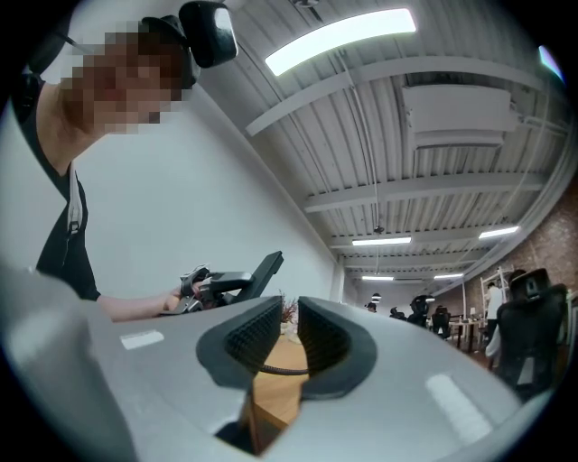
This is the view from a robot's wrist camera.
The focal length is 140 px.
### which of point (197, 232) and point (348, 284) does the camera see from farther away
Tell me briefly.
Comparing point (348, 284) and point (197, 232), the more distant object is point (348, 284).

### How far away from the viewer does point (365, 184) sit? Tell me briefly.
From the lens, point (365, 184) is about 2.23 m away.

### Roughly how much farther back than point (333, 245) is point (386, 272)? Tell me briefly.
From the viewpoint, point (386, 272) is farther than point (333, 245) by approximately 0.99 m.

### What's the distance from my viewpoint to point (357, 242)? Tell me briefly.
Point (357, 242) is at a depth of 2.80 m.

